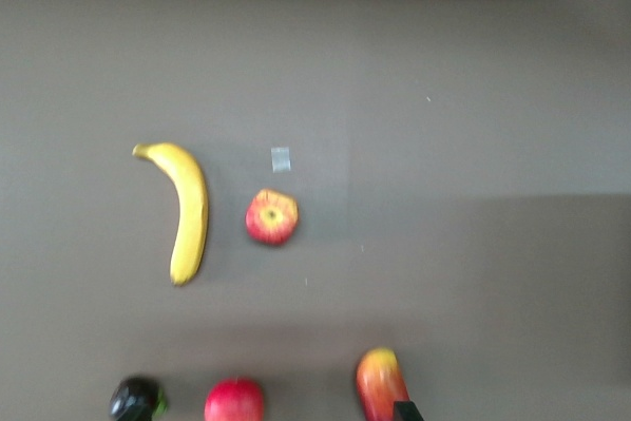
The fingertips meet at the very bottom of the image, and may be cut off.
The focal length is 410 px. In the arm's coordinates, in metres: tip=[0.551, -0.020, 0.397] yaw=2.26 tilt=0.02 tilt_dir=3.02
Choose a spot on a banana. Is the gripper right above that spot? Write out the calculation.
Banana: at (187, 211)
Where the gripper would land: (289, 281)
Offset right in the image ~ -0.128 m
Offset up in the image ~ 0.098 m
Image right, in the arm's axes = (cos(yaw), sin(yaw)) = (cos(2.26), sin(2.26)) = (-0.636, 0.772)
Image up, in the arm's axes = (-sin(yaw), cos(yaw)) = (-0.772, -0.636)
Move = offset right * image right + offset up * image up = -0.128 * (-0.636, 0.772) + 0.098 * (-0.772, -0.636) = (0.006, -0.161) m
Target = tip + move = (0.551, -0.020) + (0.006, -0.161) = (0.557, -0.181) m
Length of the move = sqrt(0.006**2 + (-0.161)**2) = 0.161 m
Lined up (within 0.02 m)? 0.161 >= 0.02, so no
